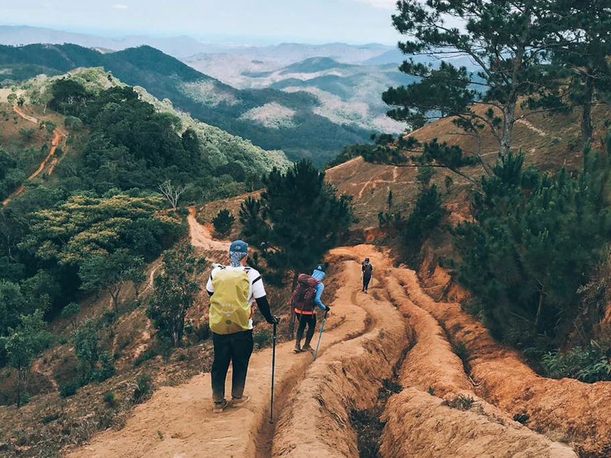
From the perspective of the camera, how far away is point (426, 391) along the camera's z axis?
9498mm

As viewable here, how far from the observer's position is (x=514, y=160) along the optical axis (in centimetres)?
1825

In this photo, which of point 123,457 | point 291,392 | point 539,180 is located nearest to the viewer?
point 123,457

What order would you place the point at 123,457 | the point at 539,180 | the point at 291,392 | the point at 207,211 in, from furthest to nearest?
the point at 207,211, the point at 539,180, the point at 291,392, the point at 123,457

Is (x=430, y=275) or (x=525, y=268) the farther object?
(x=430, y=275)

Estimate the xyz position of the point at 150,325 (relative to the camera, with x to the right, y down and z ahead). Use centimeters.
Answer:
(-1084, 673, 3172)

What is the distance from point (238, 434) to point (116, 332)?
96.6 ft

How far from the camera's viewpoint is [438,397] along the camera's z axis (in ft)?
27.0

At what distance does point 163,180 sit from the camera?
69689 mm

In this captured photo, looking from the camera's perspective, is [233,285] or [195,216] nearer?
[233,285]

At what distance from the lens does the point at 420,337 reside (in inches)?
549

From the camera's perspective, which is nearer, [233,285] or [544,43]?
[233,285]

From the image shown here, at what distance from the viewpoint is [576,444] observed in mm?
6651

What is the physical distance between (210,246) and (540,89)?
27.0 m

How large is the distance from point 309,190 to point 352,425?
1333 cm

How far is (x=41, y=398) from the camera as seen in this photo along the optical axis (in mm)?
17830

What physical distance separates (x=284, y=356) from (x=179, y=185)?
57.3 m

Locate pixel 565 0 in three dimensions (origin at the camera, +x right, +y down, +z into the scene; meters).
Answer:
(12.05, -10.64, 22.05)

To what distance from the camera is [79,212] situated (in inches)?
1937

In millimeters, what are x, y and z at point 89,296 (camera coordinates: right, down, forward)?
(-21132, 6566, 44129)

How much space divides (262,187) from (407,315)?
3655 cm

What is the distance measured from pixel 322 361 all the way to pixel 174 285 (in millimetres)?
19810

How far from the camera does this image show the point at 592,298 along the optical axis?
9816 mm
